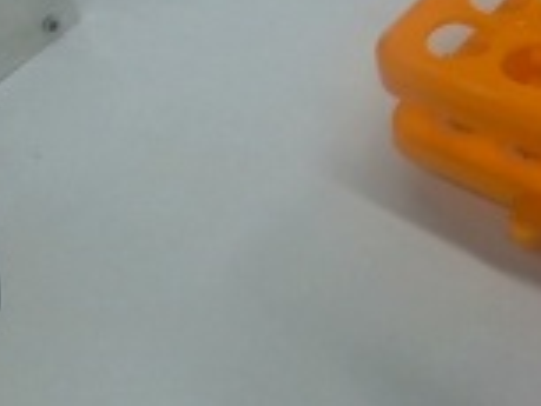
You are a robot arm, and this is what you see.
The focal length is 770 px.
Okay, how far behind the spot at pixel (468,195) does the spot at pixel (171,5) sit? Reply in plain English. I'd say 3.7 in.
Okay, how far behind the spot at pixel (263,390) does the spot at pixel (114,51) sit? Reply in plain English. I'd say 4.3 in.
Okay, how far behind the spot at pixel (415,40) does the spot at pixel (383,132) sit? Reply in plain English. I'd say 1.9 in.
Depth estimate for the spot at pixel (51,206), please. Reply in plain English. 10.2 in or so.
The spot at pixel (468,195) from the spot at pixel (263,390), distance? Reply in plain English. approx 3.3 in
